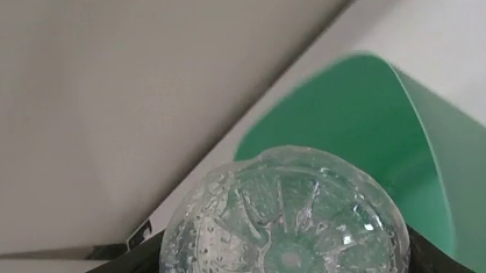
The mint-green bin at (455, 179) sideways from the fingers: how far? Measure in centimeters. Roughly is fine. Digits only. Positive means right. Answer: +11
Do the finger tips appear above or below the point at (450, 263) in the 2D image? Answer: above
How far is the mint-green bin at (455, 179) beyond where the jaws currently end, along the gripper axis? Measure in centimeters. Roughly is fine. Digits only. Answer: 12
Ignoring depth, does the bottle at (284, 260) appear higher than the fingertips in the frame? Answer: no
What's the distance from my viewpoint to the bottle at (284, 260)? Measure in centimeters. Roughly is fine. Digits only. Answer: 11
